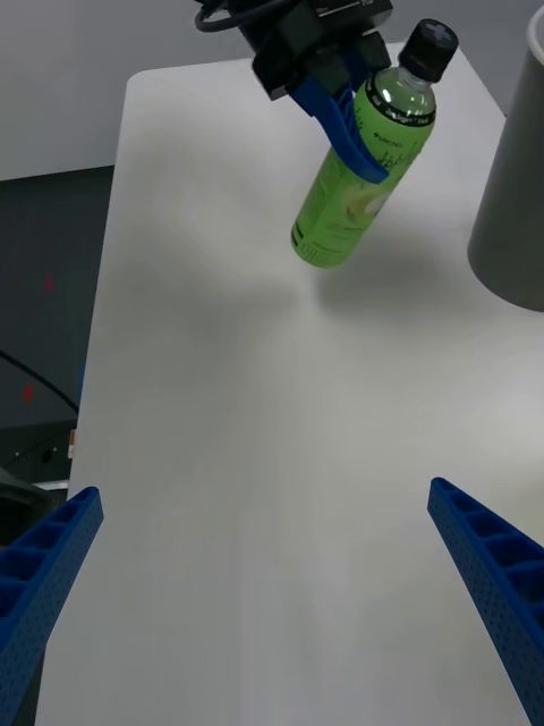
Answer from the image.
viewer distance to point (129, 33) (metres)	1.420
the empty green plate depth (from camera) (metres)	empty green plate not found
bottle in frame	true
